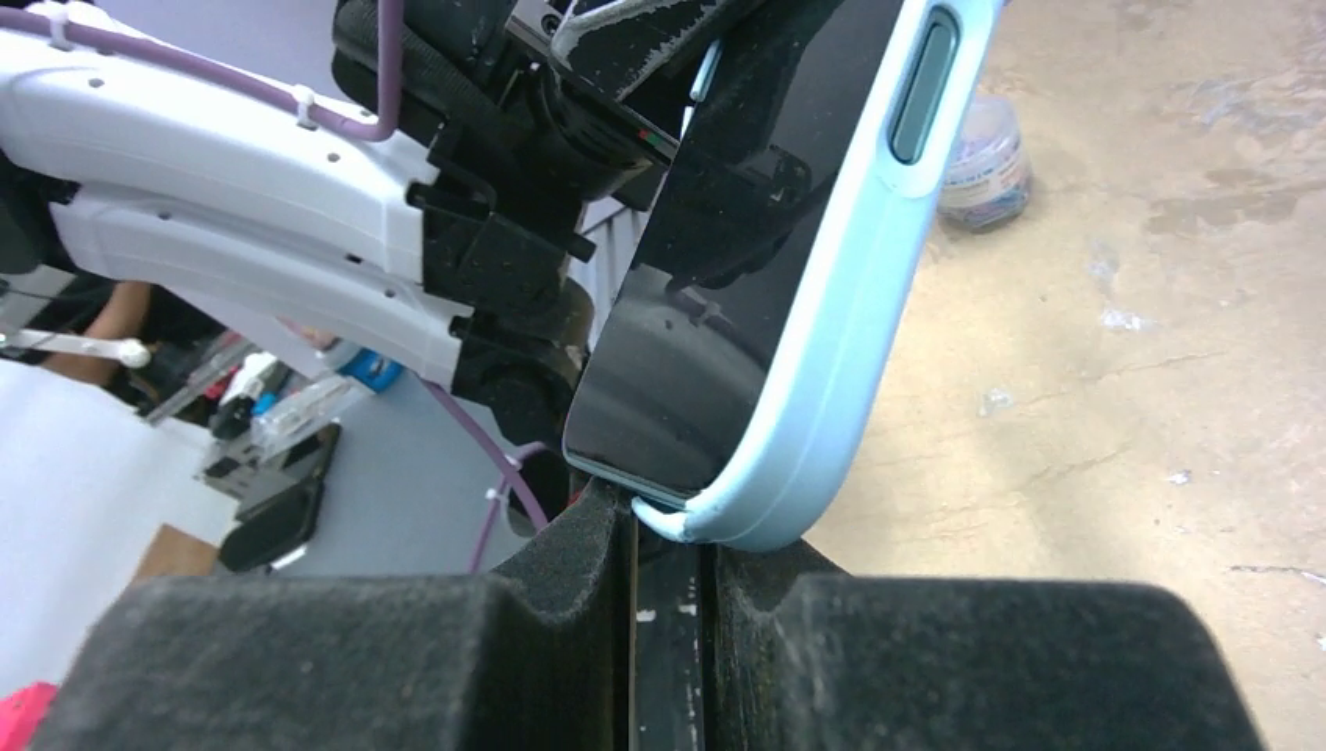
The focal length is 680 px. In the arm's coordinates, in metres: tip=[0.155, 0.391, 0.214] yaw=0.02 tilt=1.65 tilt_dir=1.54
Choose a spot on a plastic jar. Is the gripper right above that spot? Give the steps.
Plastic jar: pixel (987, 179)
Spot straight below the gripper: (945, 716)
Error right in the image ≈ 0.108 m
Error up in the image ≈ 0.252 m
Image right, in the arm's axes = (cos(yaw), sin(yaw)) = (cos(0.02), sin(0.02)) = (1.000, 0.020)
Image up, in the arm's axes = (-sin(yaw), cos(yaw)) = (-0.020, 1.000)
Move = error right * image right + error up * image up = 0.108 * (1.000, 0.020) + 0.252 * (-0.020, 1.000) = (0.103, 0.254) m
Goal = tip + move = (0.155, 0.391) + (0.103, 0.254) = (0.258, 0.645) m
Length of the move = sqrt(0.103^2 + 0.254^2) = 0.274 m
Lined up (within 0.02 m)? 0.274 >= 0.02, so no
